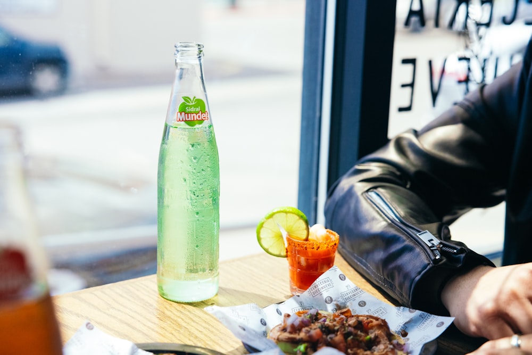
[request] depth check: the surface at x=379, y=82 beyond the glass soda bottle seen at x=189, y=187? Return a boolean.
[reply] True
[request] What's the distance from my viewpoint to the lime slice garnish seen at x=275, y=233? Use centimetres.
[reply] 85.3 cm
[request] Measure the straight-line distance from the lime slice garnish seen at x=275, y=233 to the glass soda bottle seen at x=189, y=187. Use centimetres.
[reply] 10.7 cm
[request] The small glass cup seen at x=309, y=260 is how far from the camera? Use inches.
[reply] 32.4 in
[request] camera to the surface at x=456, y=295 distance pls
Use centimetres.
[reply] 78.0 cm
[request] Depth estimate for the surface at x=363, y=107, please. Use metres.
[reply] 1.114 m
